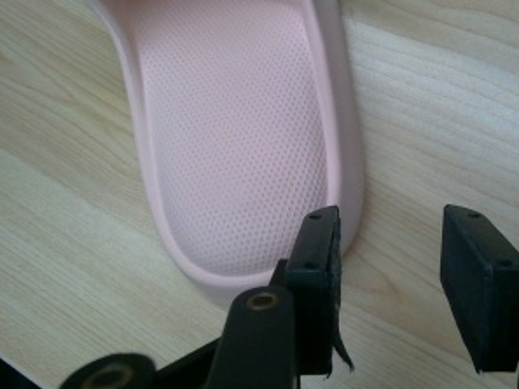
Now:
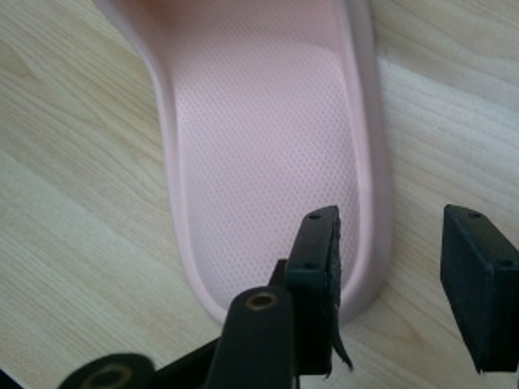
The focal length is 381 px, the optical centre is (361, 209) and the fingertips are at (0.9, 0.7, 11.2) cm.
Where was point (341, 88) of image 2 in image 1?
[303, 43]
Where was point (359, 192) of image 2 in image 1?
[326, 154]
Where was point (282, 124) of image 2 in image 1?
[246, 85]
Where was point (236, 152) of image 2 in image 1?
[203, 115]
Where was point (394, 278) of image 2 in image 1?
[367, 231]
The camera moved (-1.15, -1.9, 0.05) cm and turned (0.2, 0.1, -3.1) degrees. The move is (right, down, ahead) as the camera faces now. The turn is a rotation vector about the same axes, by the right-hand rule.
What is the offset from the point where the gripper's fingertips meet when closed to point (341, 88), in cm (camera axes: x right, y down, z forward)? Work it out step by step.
In image 1: (303, 43)
Lens distortion: small
Without the rotation = (303, 43) rotated by (-0.2, -0.1, 3.1) degrees = (311, 42)
Parallax in y = 42 - 88 = -46 px
Pixels from centre = 42 - 209 = -167 px
Depth = (focal length × move down - pixels from centre × move ahead) / parallax = (381 × (-1.9) - (-167) × 0.05) / (-46) = (-723.9 - (-8.35)) / (-46) = -715.55 / (-46) = 15.6 cm
Right of the camera = (x - centre x) × depth / focal length = (341 - 361) × 15.6 / 381 = -0.8 cm
Down from the camera = (y - centre y) × depth / focal length = (88 - 209) × 15.6 / 381 = -5.0 cm
Offset = (right, down, depth) - fingertips = (-0.8, -5.0, 15.6) - (0.9, 0.7, 11.2) = (-1.7, -5.7, 4.4) cm
If I closed now, would that point be between the fingertips? no
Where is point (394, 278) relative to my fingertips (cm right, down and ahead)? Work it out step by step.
In image 1: (367, 231)
Lens distortion: small
Without the rotation = (367, 231) rotated by (-0.2, -0.1, 3.1) degrees = (365, 233)
Parallax in y = 233 - 278 = -45 px
Pixels from centre = 233 - 209 = 24 px
Depth = (focal length × move down - pixels from centre × move ahead) / parallax = (381 × (-1.9) - 24 × 0.05) / (-45) = (-723.9 - 1.2) / (-45) = -725.1 / (-45) = 16.1 cm
Right of the camera = (x - centre x) × depth / focal length = (394 - 361) × 16.1 / 381 = 1.4 cm
Down from the camera = (y - centre y) × depth / focal length = (278 - 209) × 16.1 / 381 = 2.9 cm
Offset = (right, down, depth) - fingertips = (1.4, 2.9, 16.1) - (0.9, 0.7, 11.2) = (0.5, 2.2, 4.9) cm
If I closed now, would that point be between the fingertips? no
